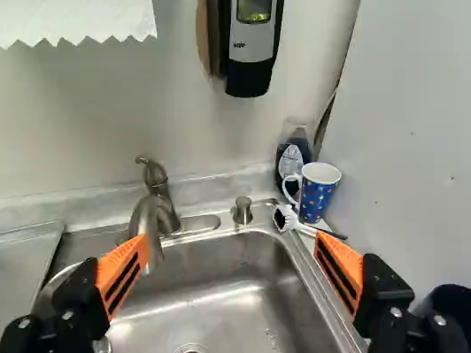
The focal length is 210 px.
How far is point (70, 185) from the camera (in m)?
0.518
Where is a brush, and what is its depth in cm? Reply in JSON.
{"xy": [285, 218], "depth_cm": 50.9}
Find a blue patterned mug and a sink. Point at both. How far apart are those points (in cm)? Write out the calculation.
Blue patterned mug: pixel (316, 193), depth ≈ 48.6 cm
Sink: pixel (243, 322), depth ≈ 56.0 cm
Offset across the image ≈ 38.2 cm
Depth offset = 56.0 - 48.6 = 7.4 cm
Straight-line distance = sqrt(offset across the image^2 + depth offset^2) = sqrt(38.2^2 + 7.4^2) = 38.9 cm
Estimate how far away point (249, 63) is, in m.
0.365
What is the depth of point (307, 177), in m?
0.480
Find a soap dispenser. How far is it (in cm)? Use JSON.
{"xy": [252, 29], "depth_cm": 33.6}
